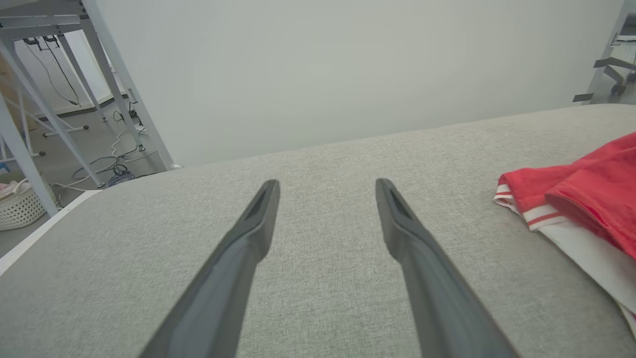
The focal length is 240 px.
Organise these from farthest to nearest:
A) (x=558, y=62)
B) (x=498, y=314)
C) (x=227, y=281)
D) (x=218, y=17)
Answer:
1. (x=558, y=62)
2. (x=218, y=17)
3. (x=498, y=314)
4. (x=227, y=281)

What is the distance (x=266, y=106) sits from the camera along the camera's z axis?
0.60 m

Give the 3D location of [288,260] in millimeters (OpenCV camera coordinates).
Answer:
(-26, 81, 214)

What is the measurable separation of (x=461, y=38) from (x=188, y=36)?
60.2 cm

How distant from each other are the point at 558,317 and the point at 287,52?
0.57 m

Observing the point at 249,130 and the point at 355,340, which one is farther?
the point at 249,130

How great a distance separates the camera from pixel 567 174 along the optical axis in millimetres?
210

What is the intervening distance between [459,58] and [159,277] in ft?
2.28

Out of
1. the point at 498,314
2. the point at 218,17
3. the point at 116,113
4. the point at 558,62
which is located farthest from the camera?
the point at 116,113

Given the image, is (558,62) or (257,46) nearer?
(257,46)

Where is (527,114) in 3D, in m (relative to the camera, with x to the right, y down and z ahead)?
(0.384, -0.101, 0.428)

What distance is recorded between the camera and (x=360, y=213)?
249mm

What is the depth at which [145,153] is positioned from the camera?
140.0 centimetres

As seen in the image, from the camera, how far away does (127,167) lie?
50.50 inches

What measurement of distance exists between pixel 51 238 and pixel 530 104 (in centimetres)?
103.2

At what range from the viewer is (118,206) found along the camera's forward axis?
33.5 cm

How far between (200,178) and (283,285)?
0.24 metres

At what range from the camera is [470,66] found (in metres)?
0.57

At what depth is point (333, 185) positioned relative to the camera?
29.5 centimetres

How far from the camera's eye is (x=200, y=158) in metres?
0.67

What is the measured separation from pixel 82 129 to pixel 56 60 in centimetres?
55.7

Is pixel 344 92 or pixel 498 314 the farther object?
pixel 344 92

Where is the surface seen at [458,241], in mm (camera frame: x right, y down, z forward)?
(122, 62, 207)
